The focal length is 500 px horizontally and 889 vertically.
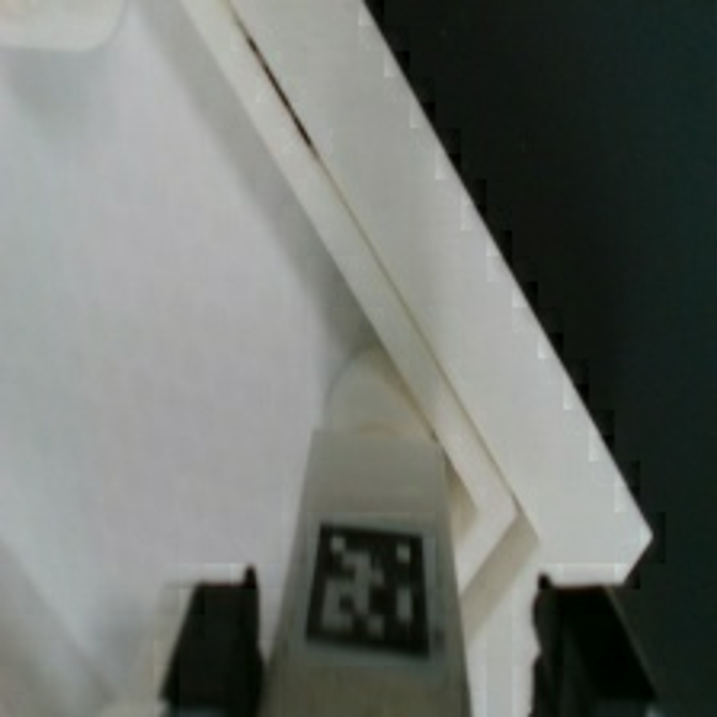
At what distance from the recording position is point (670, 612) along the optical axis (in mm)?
161

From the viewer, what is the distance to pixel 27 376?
0.511 ft

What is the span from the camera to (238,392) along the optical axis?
0.153 meters

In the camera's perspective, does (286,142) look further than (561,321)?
No

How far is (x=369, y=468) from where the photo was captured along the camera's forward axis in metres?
0.086

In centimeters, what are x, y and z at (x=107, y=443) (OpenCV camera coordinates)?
(-8.0, 1.6, 15.8)

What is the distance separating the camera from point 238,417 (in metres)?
0.154

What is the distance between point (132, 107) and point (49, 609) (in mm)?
100

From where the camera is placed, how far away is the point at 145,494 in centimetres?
16.0

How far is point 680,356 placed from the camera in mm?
147

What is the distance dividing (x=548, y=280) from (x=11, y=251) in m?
0.157

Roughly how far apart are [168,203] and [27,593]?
3.63 inches

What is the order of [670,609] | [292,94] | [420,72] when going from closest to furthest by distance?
[292,94] < [420,72] < [670,609]

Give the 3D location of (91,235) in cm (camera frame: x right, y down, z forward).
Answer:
(-7.9, -1.9, 14.8)

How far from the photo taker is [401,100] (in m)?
0.111

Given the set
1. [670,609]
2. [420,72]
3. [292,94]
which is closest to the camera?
[292,94]

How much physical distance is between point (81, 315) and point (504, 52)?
0.423 feet

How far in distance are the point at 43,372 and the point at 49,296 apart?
14 millimetres

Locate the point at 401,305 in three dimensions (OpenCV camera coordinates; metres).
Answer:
(0.009, -0.006, 0.119)

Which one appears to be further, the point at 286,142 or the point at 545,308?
the point at 545,308

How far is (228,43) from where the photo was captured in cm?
11.2

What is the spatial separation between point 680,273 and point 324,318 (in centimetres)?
10.1

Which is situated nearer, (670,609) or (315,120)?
(315,120)
